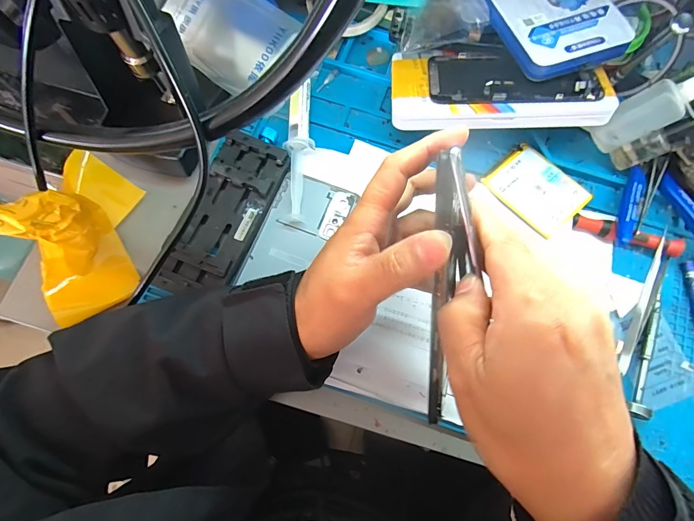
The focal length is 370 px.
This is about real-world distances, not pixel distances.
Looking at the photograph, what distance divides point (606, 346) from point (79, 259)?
14.31 inches

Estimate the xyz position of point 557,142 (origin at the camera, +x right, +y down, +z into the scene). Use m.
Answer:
(0.207, -0.116, 0.358)

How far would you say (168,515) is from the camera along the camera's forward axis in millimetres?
201

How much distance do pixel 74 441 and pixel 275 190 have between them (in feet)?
0.740

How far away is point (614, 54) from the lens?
303 millimetres

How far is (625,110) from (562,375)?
11.27 inches

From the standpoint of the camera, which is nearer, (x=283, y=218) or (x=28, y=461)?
(x=28, y=461)

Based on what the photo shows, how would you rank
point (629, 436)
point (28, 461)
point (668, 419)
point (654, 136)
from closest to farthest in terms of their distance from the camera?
point (629, 436), point (28, 461), point (668, 419), point (654, 136)

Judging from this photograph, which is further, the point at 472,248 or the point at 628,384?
the point at 628,384

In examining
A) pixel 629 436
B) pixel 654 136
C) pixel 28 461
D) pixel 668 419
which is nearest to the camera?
pixel 629 436

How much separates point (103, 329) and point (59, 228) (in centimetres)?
9.9

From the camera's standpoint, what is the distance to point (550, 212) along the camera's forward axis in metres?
0.325

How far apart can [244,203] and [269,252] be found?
0.154ft

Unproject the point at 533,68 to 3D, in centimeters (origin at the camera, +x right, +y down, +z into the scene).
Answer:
(15.4, -15.8, 30.2)

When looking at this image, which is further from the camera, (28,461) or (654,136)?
(654,136)

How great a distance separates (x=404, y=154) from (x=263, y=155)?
0.171 metres

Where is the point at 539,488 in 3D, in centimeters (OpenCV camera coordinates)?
(8.0, 9.5, 14.9)

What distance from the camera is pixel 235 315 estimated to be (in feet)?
0.732

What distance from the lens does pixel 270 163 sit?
339mm

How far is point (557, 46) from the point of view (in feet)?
0.982

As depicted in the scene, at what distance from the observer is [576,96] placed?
0.991ft

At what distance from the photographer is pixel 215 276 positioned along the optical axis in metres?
0.307

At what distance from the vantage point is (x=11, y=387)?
0.239 m
